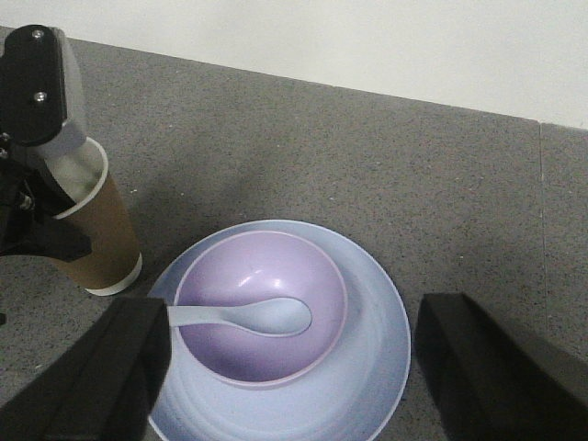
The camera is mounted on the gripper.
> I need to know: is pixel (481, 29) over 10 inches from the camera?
Yes
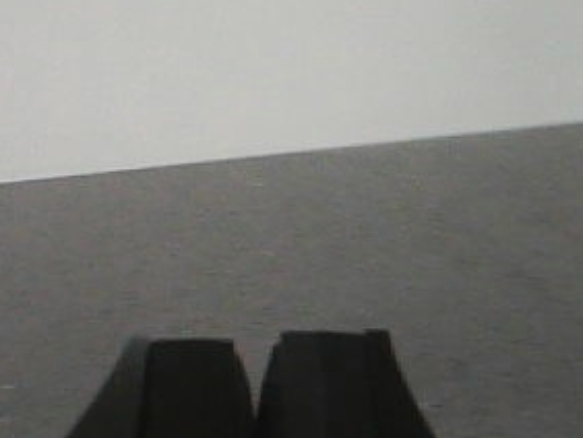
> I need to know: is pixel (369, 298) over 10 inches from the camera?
Yes
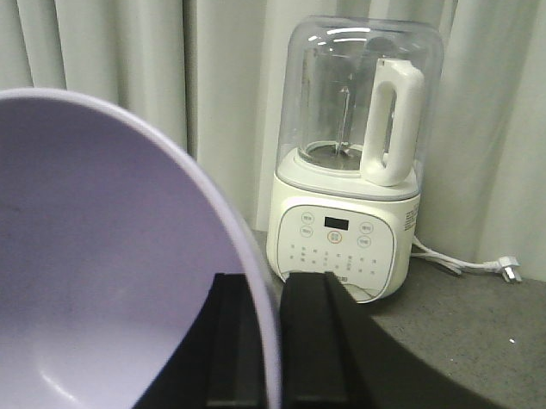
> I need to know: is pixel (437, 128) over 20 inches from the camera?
Yes
